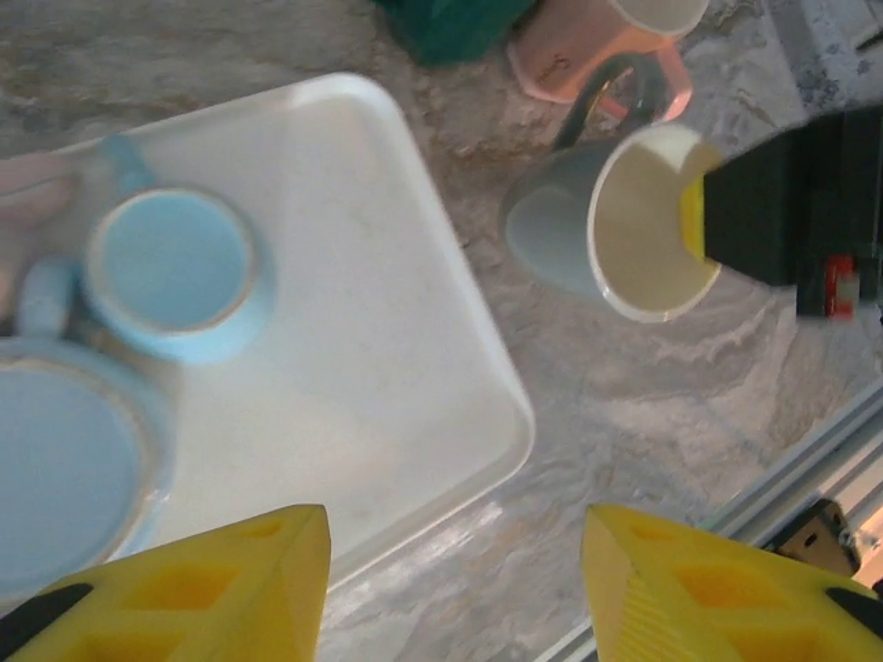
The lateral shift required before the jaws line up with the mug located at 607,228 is 7.6 centimeters right.
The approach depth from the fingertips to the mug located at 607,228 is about 19.9 centimeters.
